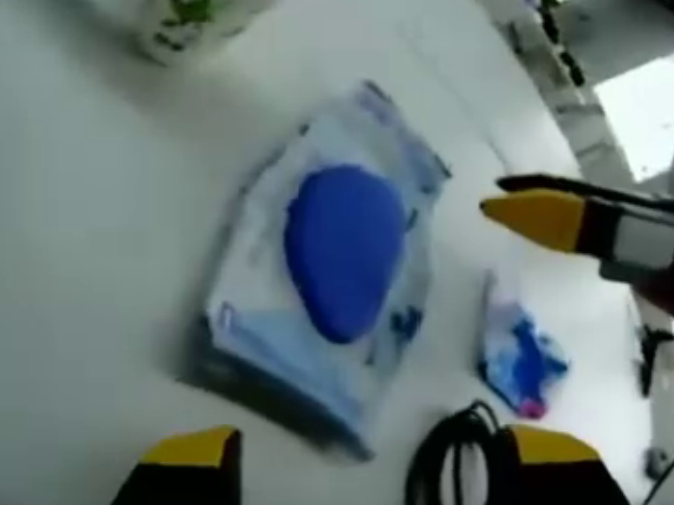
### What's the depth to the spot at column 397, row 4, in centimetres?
Its depth is about 41.0 centimetres.

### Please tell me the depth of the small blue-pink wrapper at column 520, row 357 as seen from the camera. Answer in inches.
Around 13.0 inches.

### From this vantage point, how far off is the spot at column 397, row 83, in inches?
I'd estimate 13.3 inches.

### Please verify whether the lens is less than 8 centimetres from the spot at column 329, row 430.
no

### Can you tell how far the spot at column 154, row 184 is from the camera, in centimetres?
About 15.8 centimetres from the camera.

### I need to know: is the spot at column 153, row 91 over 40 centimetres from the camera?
no

